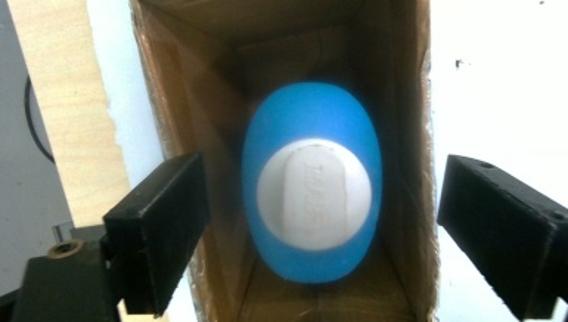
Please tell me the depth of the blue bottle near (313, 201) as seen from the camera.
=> 84 mm.
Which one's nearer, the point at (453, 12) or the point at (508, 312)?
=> The point at (453, 12).
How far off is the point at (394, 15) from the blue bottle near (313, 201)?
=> 90 mm.
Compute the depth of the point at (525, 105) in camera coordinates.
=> 255 mm.
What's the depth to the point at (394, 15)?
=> 128 mm.
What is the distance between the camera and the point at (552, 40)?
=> 246 mm.
